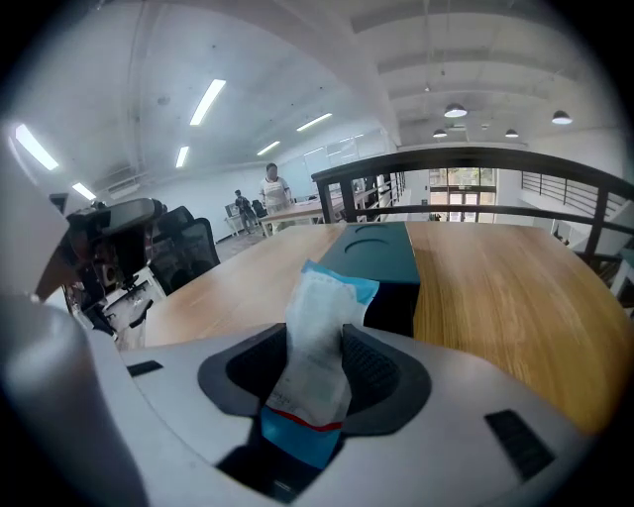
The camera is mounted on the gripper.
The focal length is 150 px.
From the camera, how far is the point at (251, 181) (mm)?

It's roughly 6174 mm from the lens.

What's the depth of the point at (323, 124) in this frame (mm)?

Somewhere near 4623 mm.

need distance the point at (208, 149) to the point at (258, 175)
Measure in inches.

Somewhere around 102.0 in.

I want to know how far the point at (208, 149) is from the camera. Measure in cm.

Looks like 404.8 cm.

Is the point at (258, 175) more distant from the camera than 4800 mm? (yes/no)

yes

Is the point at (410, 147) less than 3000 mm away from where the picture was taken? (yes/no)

no

